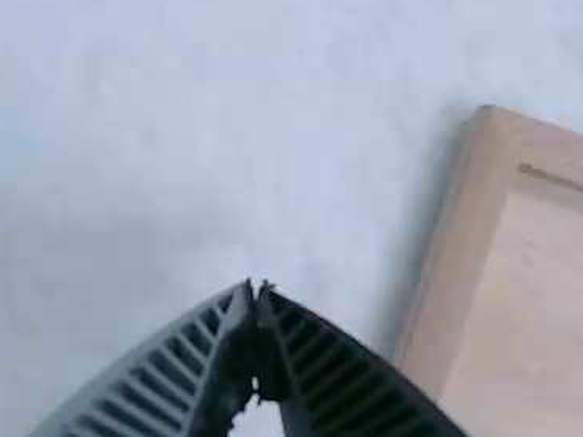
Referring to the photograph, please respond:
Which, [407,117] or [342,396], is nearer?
[342,396]

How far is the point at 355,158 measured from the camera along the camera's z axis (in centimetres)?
13.8

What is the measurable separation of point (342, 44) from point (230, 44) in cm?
2.1

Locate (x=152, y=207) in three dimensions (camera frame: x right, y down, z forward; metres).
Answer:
(-0.027, -0.002, 0.138)

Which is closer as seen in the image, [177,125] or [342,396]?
[342,396]

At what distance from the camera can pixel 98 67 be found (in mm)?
135

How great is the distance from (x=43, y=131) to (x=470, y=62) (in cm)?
8.3

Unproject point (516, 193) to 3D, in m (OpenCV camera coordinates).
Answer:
(0.043, -0.005, 0.138)

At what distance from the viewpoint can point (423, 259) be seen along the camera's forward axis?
0.141 meters

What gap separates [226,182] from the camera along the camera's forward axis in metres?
0.138

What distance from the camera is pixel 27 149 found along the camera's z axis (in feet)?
0.446

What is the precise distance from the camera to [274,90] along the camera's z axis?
0.136 metres

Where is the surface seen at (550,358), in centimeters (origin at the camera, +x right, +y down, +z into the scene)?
(5.0, 2.7, 14.2)

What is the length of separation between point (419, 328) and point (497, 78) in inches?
1.97

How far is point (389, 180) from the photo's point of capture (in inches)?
5.48

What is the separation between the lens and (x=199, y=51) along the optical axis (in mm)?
135

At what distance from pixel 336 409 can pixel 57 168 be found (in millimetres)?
73

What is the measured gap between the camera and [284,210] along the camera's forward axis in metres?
0.139

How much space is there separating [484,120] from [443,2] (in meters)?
0.024

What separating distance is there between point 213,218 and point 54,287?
3.4cm
